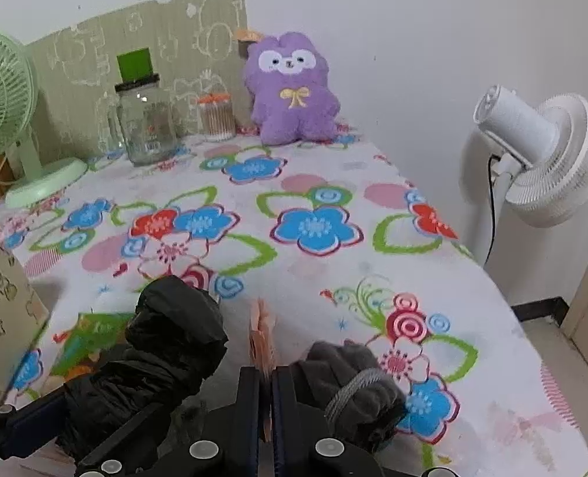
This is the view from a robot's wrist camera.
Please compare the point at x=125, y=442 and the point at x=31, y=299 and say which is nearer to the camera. The point at x=125, y=442
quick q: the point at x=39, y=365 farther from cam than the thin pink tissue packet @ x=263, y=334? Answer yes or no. Yes
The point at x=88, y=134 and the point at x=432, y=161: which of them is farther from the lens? The point at x=432, y=161
